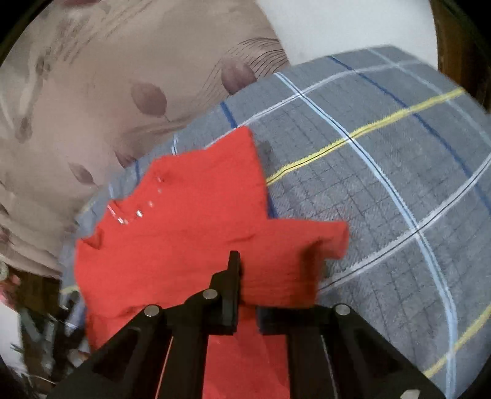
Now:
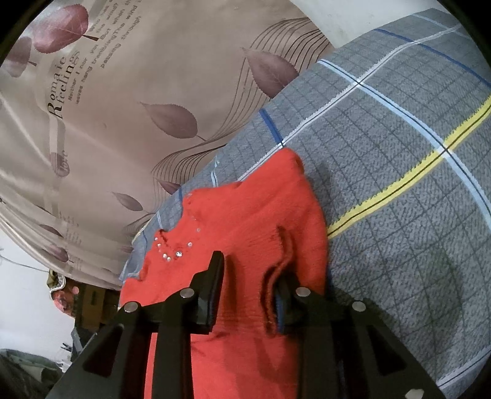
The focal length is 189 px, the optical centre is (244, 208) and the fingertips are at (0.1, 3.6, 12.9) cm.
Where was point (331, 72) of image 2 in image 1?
[282, 83]
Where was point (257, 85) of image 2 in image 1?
[222, 83]
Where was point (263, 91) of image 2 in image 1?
[225, 88]
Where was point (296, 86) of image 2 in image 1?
[253, 88]
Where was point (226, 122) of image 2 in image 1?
[189, 109]
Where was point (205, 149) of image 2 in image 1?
[167, 129]
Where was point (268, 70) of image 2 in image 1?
[234, 72]
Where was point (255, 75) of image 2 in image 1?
[223, 75]
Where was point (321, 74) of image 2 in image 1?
[274, 83]
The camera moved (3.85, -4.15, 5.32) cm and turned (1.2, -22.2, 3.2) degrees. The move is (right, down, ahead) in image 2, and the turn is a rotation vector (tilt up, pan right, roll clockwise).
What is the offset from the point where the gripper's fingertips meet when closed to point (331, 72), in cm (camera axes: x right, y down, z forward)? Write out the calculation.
In image 1: (282, 83)
Lens distortion: too large to triangulate
Estimated depth ≈ 14.9 cm
Right of the camera ≈ 9.4 cm
Down from the camera ≈ -14.7 cm
Offset = (right, down, depth) − fingertips = (9.4, -14.7, 14.9) − (0.1, 3.6, 12.9) = (9.3, -18.3, 2.0) cm
Would closing now pinch that exact spot? no
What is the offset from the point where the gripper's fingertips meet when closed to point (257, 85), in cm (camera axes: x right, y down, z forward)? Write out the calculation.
In image 1: (222, 83)
Lens distortion: too large to triangulate
Estimated depth ≈ 21.5 cm
Right of the camera ≈ 1.7 cm
Down from the camera ≈ -16.5 cm
Offset = (right, down, depth) − fingertips = (1.7, -16.5, 21.5) − (0.1, 3.6, 12.9) = (1.6, -20.1, 8.6) cm
Would closing now pinch that exact spot? no
